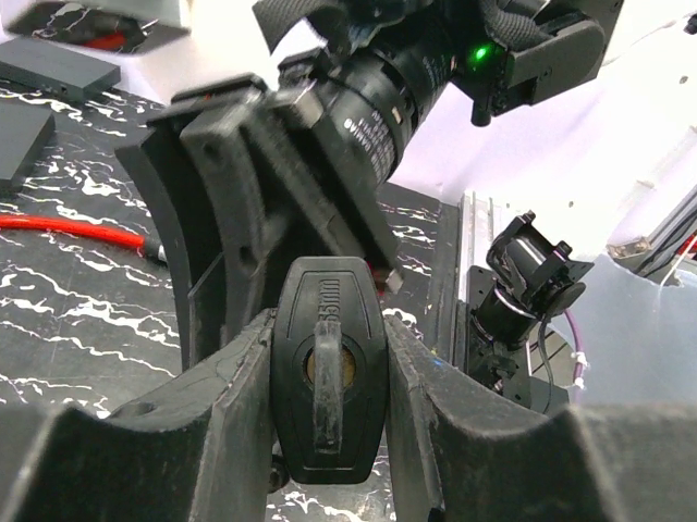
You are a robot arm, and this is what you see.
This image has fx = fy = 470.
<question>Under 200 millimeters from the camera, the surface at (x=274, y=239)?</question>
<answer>Yes</answer>
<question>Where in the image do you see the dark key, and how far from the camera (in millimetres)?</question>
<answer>(x=323, y=376), 103 millimeters</answer>
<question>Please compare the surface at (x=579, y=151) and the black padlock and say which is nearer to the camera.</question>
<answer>The black padlock</answer>
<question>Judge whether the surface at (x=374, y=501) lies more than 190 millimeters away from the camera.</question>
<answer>Yes</answer>
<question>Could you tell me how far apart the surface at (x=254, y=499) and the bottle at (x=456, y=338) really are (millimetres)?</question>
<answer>I don't see any bottle in this image.</answer>
